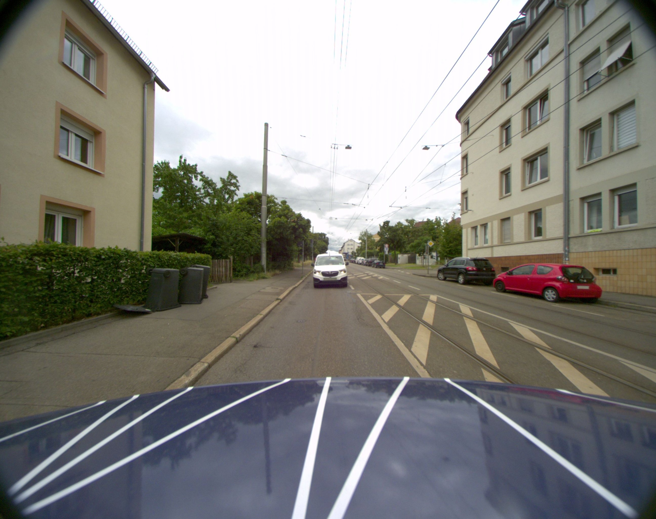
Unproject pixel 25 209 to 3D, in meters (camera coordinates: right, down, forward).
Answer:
(-7.41, -1.29, 5.63)

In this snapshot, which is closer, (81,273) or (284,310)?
(81,273)

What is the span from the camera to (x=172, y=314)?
583 centimetres

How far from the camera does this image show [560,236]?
1189 cm

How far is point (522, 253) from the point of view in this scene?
14217 mm

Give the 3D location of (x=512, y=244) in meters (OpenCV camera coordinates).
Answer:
(11.94, -1.15, 15.01)

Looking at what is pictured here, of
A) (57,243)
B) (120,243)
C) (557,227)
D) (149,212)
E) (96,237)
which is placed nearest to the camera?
(57,243)

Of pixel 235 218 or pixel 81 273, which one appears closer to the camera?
pixel 81 273

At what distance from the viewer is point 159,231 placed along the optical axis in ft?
44.4

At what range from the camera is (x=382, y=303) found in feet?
28.2

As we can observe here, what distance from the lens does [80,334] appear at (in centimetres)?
429

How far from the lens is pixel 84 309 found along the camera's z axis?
446 cm

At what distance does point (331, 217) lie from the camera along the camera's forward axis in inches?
1748

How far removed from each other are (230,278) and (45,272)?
7974 millimetres

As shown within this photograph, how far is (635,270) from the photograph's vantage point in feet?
29.3

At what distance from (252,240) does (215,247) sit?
2.51 meters

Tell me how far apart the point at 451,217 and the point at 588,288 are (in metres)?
48.2

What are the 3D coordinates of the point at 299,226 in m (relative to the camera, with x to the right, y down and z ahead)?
(-2.11, -2.50, 16.48)

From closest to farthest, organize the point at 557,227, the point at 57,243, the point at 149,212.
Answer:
the point at 57,243 < the point at 149,212 < the point at 557,227

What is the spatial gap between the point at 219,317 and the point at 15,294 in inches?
129

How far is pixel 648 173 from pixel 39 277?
17708mm

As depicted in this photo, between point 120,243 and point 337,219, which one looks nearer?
point 120,243

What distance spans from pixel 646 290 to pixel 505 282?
4.23m
